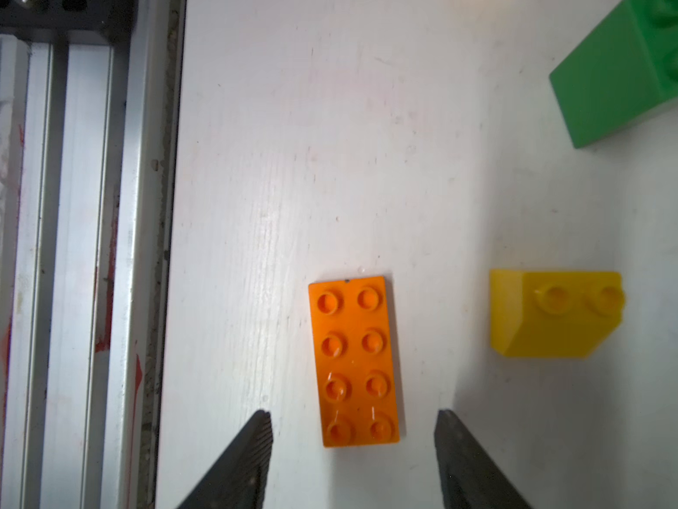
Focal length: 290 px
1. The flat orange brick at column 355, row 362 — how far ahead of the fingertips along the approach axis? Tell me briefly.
Roughly 2.8cm.
